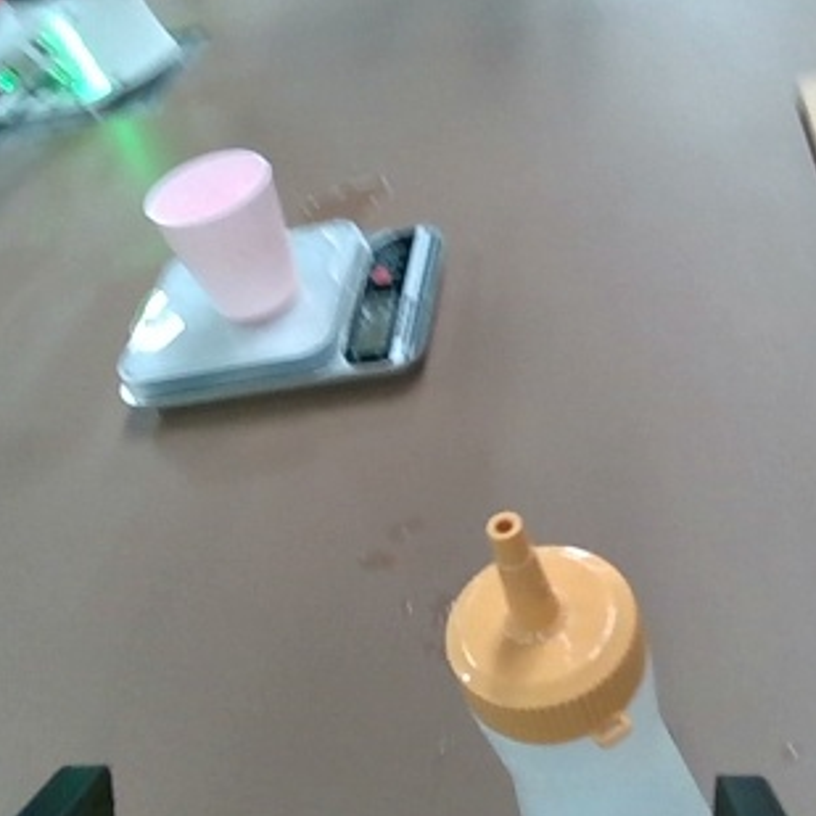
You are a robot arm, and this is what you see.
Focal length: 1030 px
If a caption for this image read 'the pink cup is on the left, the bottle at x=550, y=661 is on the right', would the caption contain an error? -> No
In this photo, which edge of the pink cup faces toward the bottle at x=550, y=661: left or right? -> Right
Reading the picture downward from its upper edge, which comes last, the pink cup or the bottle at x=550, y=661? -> The bottle
